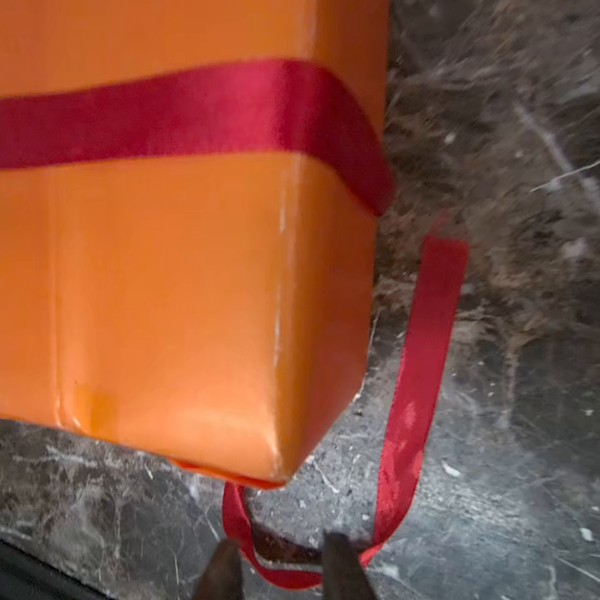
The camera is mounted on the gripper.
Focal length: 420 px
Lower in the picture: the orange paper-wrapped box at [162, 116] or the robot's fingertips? The robot's fingertips.
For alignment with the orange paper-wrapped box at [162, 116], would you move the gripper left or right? Left.
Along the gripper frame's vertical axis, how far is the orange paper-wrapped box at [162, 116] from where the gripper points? Up: 0.084 m.
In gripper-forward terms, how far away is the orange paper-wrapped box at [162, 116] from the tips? 0.059 m.
